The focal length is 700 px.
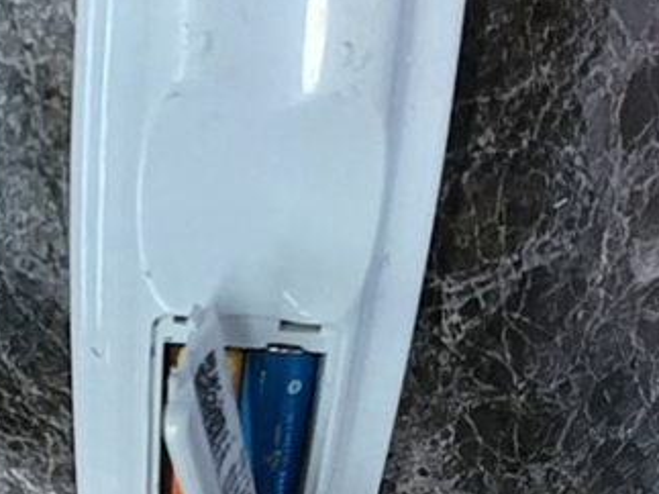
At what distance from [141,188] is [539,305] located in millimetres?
71

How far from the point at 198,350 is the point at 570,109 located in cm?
6.9

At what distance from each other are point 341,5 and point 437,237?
0.148 ft

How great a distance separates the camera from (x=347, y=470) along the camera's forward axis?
10.3 cm

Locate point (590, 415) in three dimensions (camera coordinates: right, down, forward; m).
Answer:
(0.051, 0.033, 0.128)

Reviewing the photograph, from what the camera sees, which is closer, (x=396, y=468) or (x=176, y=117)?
(x=176, y=117)

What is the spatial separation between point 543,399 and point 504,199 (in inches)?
1.60

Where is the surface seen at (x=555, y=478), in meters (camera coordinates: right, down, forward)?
(0.047, 0.047, 0.132)

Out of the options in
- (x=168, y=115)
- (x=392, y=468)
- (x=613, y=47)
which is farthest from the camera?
(x=392, y=468)

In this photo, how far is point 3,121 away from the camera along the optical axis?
3.73 inches

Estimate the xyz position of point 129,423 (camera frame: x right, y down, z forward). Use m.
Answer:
(-0.028, 0.025, 0.094)

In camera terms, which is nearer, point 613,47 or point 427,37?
point 427,37

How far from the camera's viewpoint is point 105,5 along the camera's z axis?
76 mm

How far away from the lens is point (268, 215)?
0.275 feet

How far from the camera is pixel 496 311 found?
0.117 metres

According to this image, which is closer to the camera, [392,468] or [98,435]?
[98,435]

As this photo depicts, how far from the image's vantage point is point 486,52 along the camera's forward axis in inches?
3.97

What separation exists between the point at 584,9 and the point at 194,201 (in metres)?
0.067

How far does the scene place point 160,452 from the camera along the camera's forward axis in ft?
0.313

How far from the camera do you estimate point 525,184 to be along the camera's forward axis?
0.358 ft

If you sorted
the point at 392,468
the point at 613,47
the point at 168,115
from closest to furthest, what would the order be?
the point at 168,115 → the point at 613,47 → the point at 392,468

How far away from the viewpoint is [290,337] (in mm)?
89
